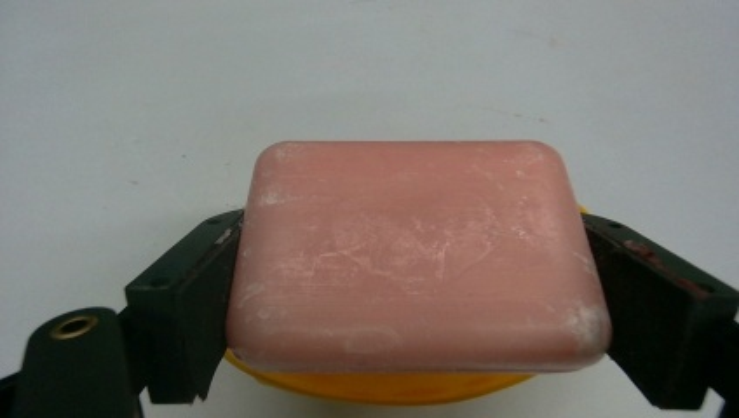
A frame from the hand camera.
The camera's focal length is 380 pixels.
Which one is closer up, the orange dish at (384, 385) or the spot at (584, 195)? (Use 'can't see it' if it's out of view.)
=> orange dish at (384, 385)
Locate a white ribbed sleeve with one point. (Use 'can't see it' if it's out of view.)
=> can't see it
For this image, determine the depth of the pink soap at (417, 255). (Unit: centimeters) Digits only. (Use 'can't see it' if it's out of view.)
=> 7.6
